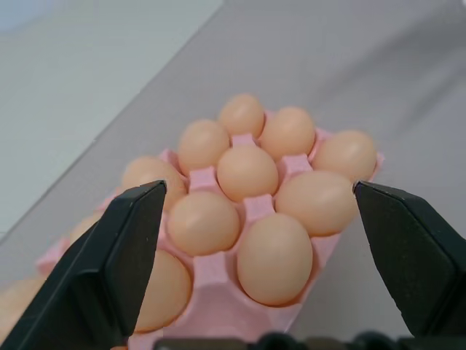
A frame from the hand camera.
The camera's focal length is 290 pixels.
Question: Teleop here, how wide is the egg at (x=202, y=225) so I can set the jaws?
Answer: Around 0.04 m.

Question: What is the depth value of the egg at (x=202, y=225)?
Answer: Around 0.15 m.

